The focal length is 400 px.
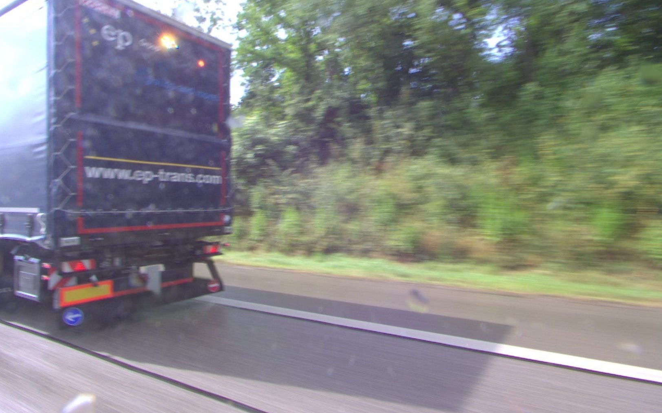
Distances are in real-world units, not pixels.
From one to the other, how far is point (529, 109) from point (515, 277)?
7.37 metres

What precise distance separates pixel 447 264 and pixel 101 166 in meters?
8.52

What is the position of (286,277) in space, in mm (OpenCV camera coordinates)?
(-963, 1493, 8854)

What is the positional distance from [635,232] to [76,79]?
11.0 metres

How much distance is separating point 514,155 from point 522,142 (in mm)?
831

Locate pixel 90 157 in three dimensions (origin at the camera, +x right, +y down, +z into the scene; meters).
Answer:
(-2.52, -0.50, 4.21)

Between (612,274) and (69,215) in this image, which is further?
(612,274)

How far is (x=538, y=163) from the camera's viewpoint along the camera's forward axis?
1221 centimetres

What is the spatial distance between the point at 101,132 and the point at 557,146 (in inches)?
407

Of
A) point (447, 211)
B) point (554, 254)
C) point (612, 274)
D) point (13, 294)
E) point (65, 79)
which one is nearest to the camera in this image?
point (65, 79)

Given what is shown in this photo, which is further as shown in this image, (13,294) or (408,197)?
(408,197)

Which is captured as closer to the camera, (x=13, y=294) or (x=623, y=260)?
(x=13, y=294)

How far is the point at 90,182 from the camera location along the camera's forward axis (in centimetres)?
416

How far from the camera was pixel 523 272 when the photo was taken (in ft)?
31.0

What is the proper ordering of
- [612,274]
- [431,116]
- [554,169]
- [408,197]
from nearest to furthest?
[612,274] < [554,169] < [408,197] < [431,116]

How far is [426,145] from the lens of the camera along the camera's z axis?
15558mm

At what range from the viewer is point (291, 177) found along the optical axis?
17178mm

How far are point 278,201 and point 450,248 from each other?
702 centimetres

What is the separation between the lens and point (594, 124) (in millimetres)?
12291

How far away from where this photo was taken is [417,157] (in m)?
15.7

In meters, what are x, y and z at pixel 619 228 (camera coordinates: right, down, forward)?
(6.41, 0.47, 8.85)

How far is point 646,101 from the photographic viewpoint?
11.4 metres

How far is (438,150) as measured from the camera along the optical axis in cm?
1423
